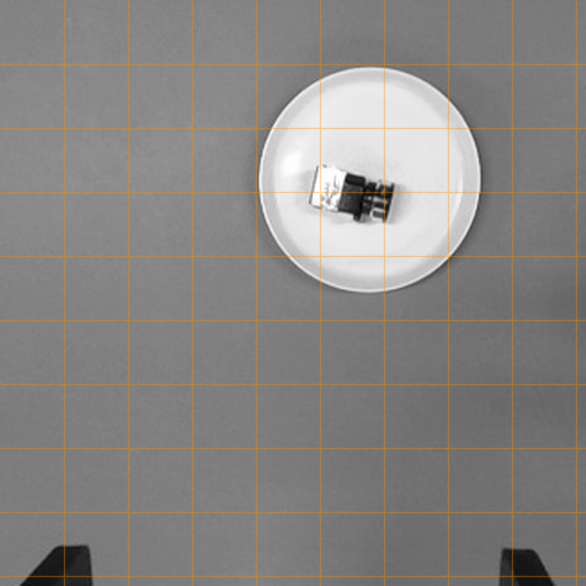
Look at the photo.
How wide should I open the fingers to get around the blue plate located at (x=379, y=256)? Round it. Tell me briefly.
Best guess: 19 cm.
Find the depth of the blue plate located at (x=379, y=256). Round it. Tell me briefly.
Somewhere near 60 cm.
